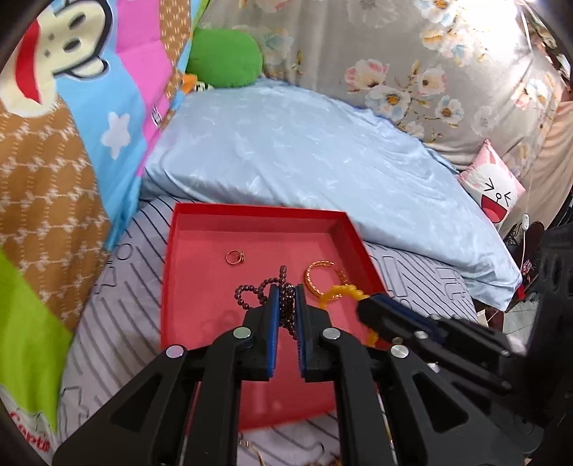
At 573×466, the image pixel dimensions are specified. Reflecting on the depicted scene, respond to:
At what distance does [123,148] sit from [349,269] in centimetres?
36.1

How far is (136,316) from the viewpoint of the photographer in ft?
0.597

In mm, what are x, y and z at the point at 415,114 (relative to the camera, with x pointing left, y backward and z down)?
(-648, -851, -595)

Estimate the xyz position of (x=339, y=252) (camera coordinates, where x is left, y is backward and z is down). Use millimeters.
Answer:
(-81, -325, 29)

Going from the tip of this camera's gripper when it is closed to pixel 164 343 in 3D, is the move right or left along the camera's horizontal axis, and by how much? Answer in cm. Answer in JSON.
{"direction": "left", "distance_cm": 10.1}

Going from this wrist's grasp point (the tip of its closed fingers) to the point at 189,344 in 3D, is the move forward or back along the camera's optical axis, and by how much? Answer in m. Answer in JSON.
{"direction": "forward", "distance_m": 0.055}

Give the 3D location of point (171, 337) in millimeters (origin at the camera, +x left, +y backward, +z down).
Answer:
(110, -173, 99)

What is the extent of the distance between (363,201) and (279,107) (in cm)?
44.1

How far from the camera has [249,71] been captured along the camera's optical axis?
68.3cm

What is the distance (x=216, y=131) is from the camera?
398 millimetres

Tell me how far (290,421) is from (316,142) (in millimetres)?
533

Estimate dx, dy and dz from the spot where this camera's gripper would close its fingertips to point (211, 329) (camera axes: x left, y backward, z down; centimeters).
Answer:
(7.7, -7.3, 6.5)

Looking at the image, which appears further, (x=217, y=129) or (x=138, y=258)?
(x=217, y=129)

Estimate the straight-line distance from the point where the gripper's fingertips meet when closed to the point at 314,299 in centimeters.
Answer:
14.3

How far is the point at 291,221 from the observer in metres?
0.308

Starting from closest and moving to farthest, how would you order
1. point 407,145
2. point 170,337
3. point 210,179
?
1. point 170,337
2. point 210,179
3. point 407,145

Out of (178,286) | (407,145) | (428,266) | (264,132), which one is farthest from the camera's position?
(407,145)

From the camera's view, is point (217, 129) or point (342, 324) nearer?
point (342, 324)

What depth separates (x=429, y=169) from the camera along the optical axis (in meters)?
0.742

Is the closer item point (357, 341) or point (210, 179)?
point (357, 341)

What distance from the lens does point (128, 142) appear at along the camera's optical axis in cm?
23.1

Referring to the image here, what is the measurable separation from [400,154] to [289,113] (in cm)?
43.6

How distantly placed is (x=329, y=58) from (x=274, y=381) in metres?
1.062

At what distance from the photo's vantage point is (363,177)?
452mm

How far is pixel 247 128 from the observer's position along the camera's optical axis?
0.446 metres

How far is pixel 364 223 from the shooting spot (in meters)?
0.348

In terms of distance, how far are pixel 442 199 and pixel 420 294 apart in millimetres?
429
